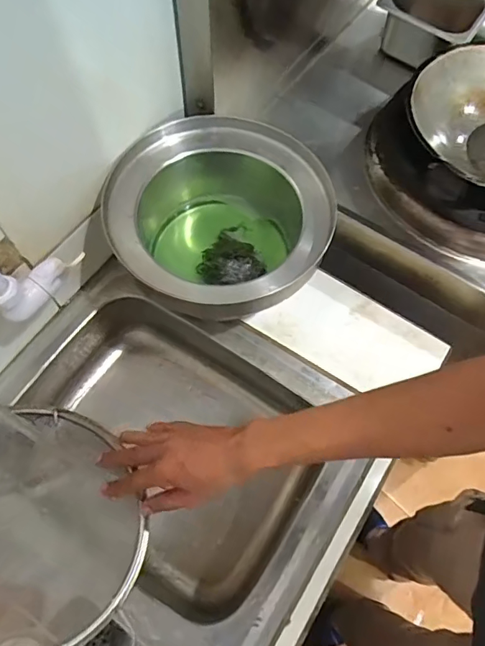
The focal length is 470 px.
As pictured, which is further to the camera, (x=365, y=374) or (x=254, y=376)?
(x=254, y=376)

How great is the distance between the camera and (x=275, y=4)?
92.2 centimetres

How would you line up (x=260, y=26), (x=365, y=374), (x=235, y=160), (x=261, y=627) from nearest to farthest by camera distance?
(x=261, y=627) < (x=365, y=374) < (x=235, y=160) < (x=260, y=26)

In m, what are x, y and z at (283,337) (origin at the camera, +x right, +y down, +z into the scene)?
(0.062, 0.022, 0.703)

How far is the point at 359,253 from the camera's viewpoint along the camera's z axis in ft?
2.423

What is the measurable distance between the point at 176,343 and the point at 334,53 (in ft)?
2.101

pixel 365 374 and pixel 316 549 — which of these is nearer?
pixel 316 549

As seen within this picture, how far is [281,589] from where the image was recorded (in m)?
0.576

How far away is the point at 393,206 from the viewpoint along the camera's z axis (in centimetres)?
74.7

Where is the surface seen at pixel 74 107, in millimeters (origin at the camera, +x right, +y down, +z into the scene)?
(-211, -271, 592)

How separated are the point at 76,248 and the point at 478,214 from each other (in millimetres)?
581

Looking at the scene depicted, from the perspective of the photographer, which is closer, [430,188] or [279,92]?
[430,188]

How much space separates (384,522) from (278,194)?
2.911ft

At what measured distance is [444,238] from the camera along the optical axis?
2.378ft

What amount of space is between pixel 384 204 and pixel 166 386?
47.1cm

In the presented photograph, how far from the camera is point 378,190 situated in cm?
76.8

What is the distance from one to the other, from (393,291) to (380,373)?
0.499ft

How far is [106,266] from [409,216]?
19.10 inches

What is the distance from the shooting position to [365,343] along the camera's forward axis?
2.296 ft

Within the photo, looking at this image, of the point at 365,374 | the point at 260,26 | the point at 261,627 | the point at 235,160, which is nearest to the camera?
the point at 261,627

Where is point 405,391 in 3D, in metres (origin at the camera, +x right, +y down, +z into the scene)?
(0.128, 0.054, 0.371)

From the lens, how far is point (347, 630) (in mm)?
1022

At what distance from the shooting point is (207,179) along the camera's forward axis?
2.587ft
